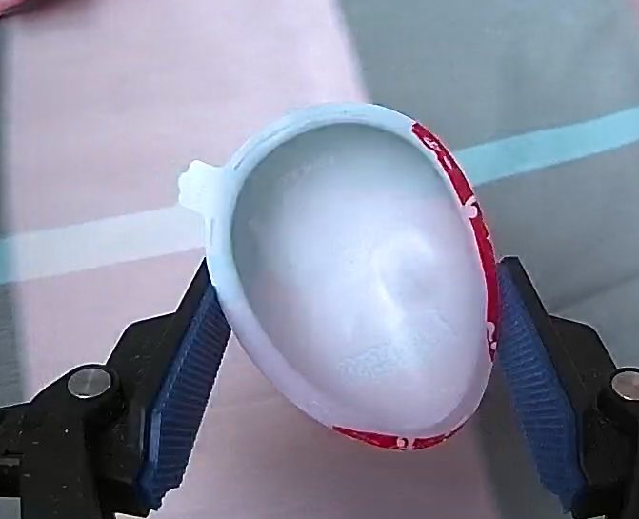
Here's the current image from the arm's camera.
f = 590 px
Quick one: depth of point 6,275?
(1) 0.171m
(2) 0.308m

1

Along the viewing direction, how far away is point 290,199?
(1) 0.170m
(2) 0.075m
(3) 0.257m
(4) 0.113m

4

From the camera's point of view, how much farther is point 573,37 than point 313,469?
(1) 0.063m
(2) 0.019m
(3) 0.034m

1

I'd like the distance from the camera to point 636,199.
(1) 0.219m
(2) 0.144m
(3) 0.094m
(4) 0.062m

1

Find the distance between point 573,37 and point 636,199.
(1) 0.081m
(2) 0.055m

1

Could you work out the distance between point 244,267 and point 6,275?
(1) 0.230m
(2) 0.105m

2

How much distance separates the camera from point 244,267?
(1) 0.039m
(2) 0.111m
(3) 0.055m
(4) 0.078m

2

